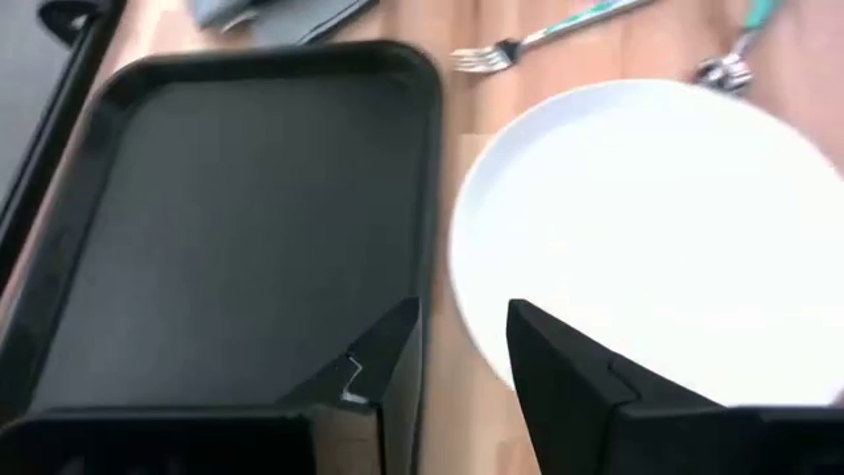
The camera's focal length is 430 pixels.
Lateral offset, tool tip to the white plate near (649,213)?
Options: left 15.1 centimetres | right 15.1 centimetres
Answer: right 15.1 centimetres
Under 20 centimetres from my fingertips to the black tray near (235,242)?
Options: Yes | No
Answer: No
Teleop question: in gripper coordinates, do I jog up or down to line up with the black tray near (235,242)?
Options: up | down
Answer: down
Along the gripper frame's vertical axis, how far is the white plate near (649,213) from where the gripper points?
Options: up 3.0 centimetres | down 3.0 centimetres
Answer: down 3.0 centimetres
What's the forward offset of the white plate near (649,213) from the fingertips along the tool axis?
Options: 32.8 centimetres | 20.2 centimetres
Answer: 20.2 centimetres
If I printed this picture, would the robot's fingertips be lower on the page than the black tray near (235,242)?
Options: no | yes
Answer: yes
